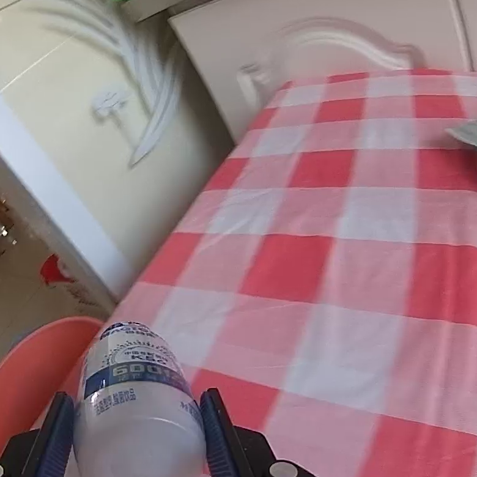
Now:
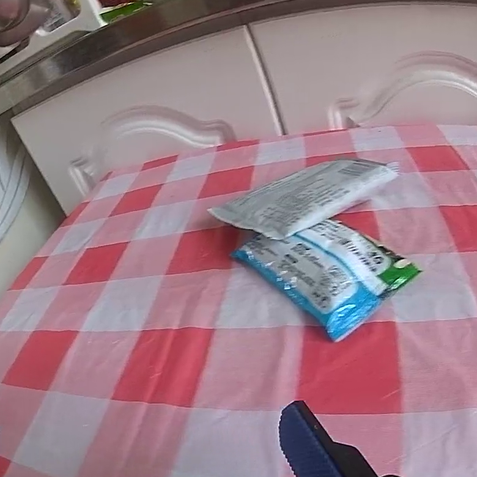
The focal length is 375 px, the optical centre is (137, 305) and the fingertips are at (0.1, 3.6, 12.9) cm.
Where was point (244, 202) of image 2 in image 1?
out of view
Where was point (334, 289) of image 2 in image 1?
out of view
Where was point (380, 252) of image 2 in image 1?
out of view
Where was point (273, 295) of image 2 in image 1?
out of view
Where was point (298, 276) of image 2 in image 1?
out of view
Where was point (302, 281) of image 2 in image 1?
out of view
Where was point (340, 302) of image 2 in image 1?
out of view
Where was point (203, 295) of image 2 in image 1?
[468, 214]
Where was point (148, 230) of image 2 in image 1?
[373, 141]
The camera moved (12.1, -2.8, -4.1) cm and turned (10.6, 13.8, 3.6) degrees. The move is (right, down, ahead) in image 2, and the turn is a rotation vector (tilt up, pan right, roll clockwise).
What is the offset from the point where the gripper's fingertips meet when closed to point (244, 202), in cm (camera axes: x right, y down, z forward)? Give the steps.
Same point in image 1: out of view, so can't triangulate
Estimated depth ~ 29.2 cm
Right of the camera ~ 8.8 cm
Down from the camera ~ -8.4 cm
Offset = (right, down, depth) - fingertips = (8.8, -8.4, 29.2) - (0.1, 3.6, 12.9) = (8.7, -12.0, 16.3) cm
Would the fingertips close on that exact spot? no
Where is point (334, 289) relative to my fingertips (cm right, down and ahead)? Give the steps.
Same point in image 1: out of view, so can't triangulate
Estimated depth ~ 19.6 cm
Right of the camera ~ 11.4 cm
Down from the camera ~ -0.9 cm
Offset = (right, down, depth) - fingertips = (11.4, -0.9, 19.6) - (0.1, 3.6, 12.9) = (11.3, -4.5, 6.7) cm
Would the fingertips close on that exact spot? no
